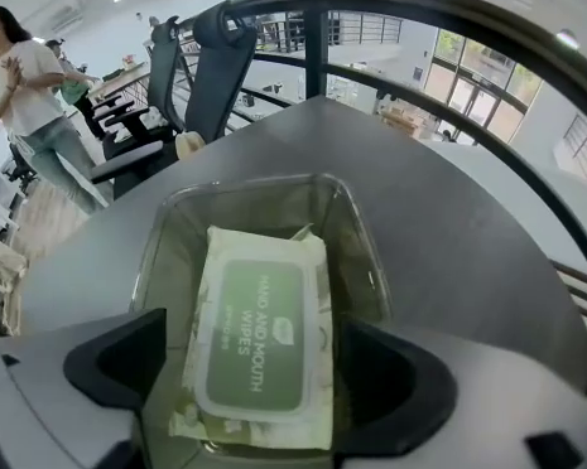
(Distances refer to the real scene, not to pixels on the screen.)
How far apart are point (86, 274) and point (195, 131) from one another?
79.5cm

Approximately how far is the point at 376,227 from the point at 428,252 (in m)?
0.070

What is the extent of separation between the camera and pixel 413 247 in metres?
0.216

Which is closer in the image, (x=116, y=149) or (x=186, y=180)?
(x=186, y=180)

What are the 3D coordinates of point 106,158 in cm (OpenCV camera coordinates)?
(-118.2, -49.7, 80.7)

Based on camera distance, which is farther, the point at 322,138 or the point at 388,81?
the point at 388,81

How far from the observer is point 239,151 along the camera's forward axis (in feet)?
0.970

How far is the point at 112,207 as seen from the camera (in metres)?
0.234

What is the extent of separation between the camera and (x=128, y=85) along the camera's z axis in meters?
0.925

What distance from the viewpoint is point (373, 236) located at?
222 mm

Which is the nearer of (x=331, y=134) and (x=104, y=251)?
(x=104, y=251)

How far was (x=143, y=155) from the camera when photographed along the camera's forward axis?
1.300ft

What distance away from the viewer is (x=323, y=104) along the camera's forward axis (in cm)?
37.9

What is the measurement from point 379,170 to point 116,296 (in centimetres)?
40.2

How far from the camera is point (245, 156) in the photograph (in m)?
0.289

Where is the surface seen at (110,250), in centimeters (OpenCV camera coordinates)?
(-26.1, 2.7, 19.7)

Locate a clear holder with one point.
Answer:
(254, 192)

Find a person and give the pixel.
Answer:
(20,83)
